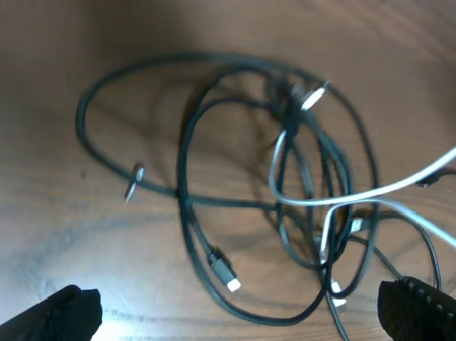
Prompt: In a coordinate system for this image where y increases upward, would the pin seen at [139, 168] get a higher y value than the plug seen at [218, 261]?
Response: Yes.

Prompt: Going sideways from the left border of the picture to the pin, would the path cross the plug's horizontal position?
Response: No.

Prompt: If the plug were nudged slightly rightward in the image, would it get farther sideways from the pin?
Response: Yes.

